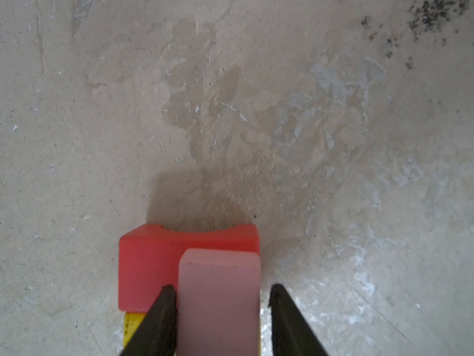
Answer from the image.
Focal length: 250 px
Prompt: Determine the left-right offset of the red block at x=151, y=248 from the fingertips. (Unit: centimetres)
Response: The lateral offset of the red block at x=151, y=248 from the gripper fingertips is 2.8 centimetres left.

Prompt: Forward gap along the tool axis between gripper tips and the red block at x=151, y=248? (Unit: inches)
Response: Measured along the approach axis, the fingertips are short of the red block at x=151, y=248 by 0.7 inches.

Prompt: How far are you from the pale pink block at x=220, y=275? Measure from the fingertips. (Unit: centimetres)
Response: Right now, the pale pink block at x=220, y=275 is 1.4 centimetres from the gripper tips.

